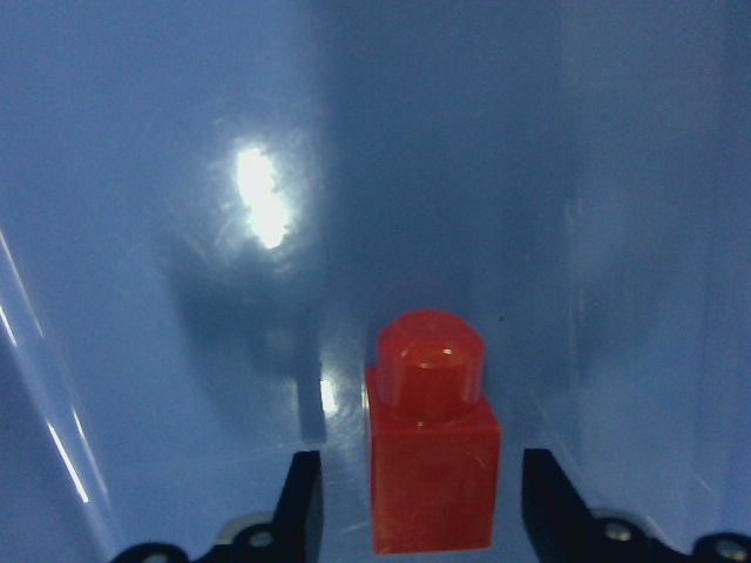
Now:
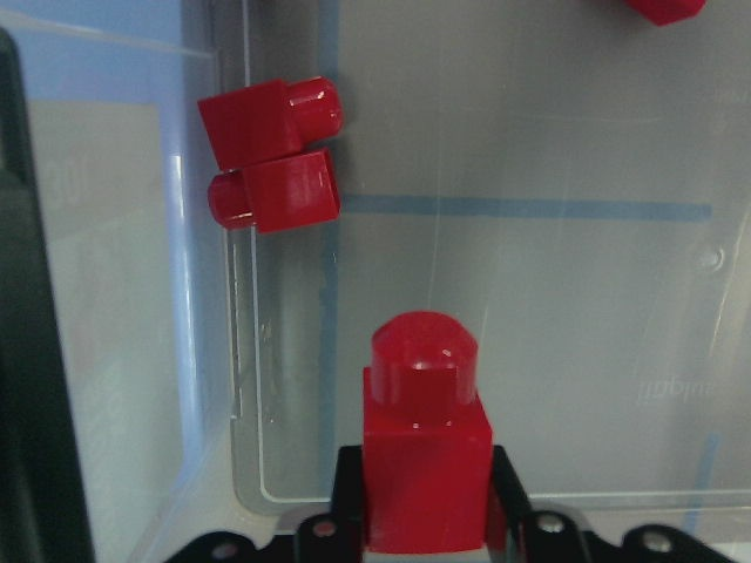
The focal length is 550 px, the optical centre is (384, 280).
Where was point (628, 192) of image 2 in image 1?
out of view
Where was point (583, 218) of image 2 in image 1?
out of view
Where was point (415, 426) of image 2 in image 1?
moved
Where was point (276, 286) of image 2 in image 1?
out of view
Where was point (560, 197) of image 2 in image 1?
out of view
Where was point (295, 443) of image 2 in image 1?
out of view
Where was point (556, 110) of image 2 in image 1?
out of view
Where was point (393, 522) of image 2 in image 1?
moved
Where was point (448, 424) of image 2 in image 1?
moved
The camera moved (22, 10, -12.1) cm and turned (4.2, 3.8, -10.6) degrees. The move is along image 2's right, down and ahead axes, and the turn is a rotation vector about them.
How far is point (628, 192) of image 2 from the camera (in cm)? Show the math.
Match in image 1: out of view, so can't triangulate
Depth by eye ≈ 31.9 cm
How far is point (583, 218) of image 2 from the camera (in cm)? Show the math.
Match in image 1: out of view, so can't triangulate
Depth by eye ≈ 32.3 cm
